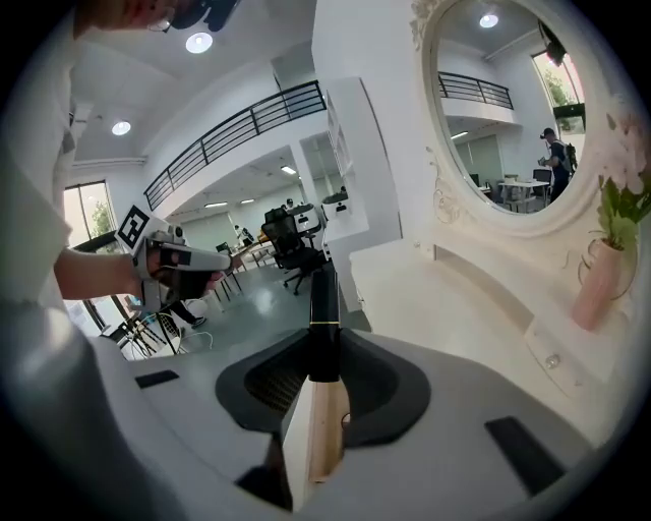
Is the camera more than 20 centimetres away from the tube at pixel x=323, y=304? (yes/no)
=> no
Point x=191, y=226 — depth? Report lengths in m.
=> 3.970 metres
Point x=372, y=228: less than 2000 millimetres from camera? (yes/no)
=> yes
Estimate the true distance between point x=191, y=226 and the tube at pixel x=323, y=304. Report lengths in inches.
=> 231.5 inches
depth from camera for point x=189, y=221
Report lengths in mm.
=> 3941 millimetres
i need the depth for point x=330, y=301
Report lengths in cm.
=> 10.6 centimetres
